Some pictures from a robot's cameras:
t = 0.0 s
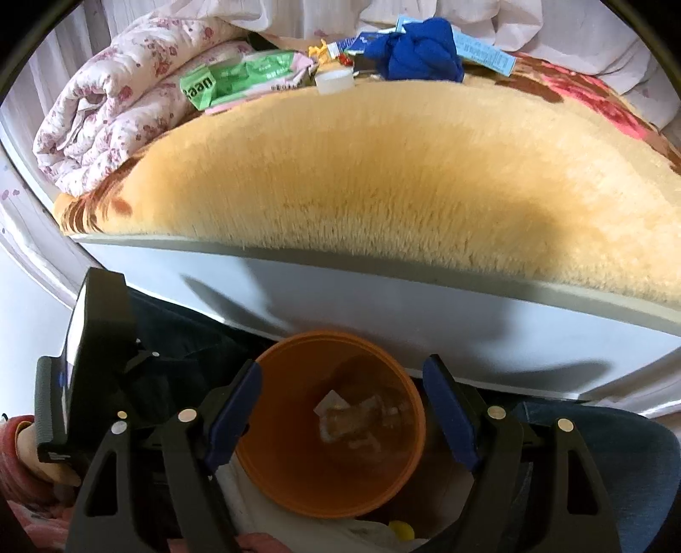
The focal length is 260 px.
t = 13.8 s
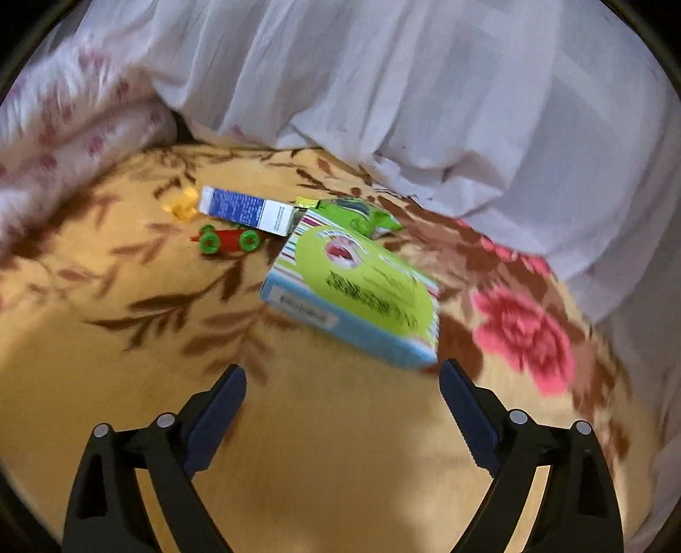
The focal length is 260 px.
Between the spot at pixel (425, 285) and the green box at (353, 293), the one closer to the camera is the green box at (353, 293).
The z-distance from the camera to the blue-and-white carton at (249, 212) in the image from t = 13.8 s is 23.6 cm.
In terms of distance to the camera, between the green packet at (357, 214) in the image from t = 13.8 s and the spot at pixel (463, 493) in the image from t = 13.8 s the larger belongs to the green packet at (357, 214) in the image from t = 13.8 s.
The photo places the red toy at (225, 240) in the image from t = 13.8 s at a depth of 22.3 cm.
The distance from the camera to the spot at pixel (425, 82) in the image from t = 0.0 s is 14.1 cm.
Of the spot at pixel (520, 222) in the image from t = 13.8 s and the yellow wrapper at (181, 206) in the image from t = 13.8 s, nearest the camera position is the yellow wrapper at (181, 206) in the image from t = 13.8 s.
